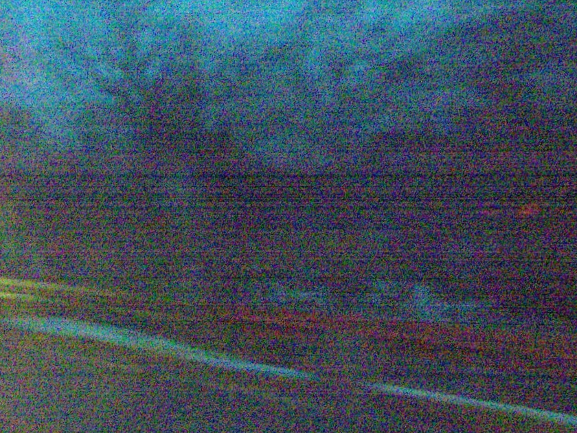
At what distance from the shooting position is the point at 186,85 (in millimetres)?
30123

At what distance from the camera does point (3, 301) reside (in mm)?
9386

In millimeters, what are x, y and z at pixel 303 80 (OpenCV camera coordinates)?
(779, -6866, 35895)

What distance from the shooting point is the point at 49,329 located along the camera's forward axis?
960 inches

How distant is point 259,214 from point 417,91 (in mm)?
10965

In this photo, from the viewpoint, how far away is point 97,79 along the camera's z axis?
158ft

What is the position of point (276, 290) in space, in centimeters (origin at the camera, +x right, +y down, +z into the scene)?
(-49, 273, 2603)

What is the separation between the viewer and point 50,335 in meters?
23.5

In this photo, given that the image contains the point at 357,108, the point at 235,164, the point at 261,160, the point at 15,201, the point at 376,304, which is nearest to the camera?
the point at 376,304

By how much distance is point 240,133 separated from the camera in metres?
33.5

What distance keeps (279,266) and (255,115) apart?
29.7ft

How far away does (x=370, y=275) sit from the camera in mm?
23677

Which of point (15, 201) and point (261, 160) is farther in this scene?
point (15, 201)

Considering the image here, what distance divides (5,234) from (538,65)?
171ft

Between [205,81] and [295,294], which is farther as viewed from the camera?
[205,81]

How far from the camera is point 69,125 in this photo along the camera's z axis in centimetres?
4162

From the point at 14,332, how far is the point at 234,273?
854cm

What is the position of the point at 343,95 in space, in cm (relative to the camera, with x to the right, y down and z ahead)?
(280, -615, 3633)

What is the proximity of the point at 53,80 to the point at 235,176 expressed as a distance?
19.3 meters

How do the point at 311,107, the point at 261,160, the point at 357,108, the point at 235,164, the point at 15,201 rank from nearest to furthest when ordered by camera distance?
1. the point at 261,160
2. the point at 235,164
3. the point at 311,107
4. the point at 357,108
5. the point at 15,201

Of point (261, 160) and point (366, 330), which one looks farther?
point (261, 160)

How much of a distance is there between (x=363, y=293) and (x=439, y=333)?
4606 millimetres

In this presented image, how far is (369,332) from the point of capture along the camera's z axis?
23428 millimetres
